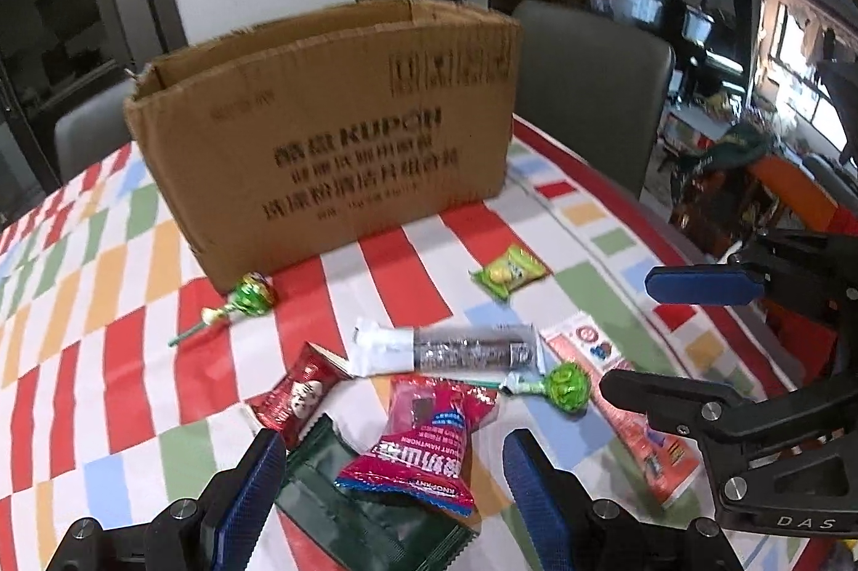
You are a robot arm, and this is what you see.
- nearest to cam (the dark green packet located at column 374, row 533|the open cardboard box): The dark green packet
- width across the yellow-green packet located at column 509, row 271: 2 cm
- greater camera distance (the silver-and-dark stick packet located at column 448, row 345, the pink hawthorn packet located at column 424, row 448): The silver-and-dark stick packet
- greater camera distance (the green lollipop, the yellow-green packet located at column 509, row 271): The yellow-green packet
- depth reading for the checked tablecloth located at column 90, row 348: 23 cm
